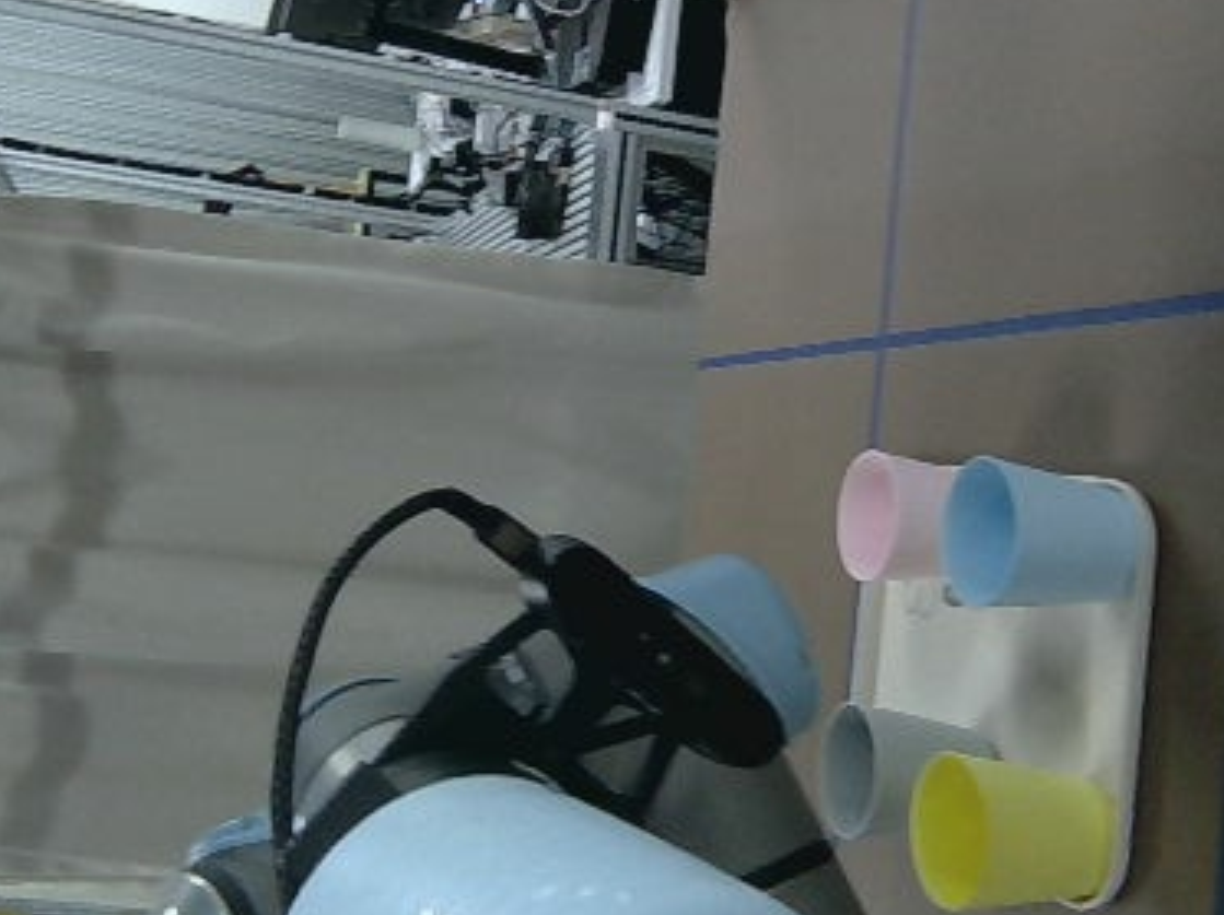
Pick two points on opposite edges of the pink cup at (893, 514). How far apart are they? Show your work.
Real size ~ 6.9 cm
Endpoints: (885, 579), (900, 459)
Size in pixels = sqrt((900 - 885)**2 + (579 - 459)**2) = 121 px
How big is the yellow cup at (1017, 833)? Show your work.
Real size ~ 9.8 cm
Endpoints: (910, 833), (1110, 833)
Size in pixels = 1110 - 910 = 200 px
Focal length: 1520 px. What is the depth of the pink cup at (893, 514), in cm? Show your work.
Depth = focal length * real size / size in pixels = 1520 * 6.9 / 121 = 86.7 cm
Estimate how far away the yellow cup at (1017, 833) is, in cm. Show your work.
Depth = focal length * real size / size in pixels = 1520 * 9.8 / 200 = 74.5 cm
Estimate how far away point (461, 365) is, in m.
1.989
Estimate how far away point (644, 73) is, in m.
2.137
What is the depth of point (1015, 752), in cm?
85.6
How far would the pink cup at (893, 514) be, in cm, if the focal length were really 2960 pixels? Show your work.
Depth = focal length * real size / size in pixels = 2960 * 6.9 / 121 = 168.8 cm
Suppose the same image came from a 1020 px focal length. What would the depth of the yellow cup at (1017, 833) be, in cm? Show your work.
Depth = focal length * real size / size in pixels = 1020 * 9.8 / 200 = 50.0 cm
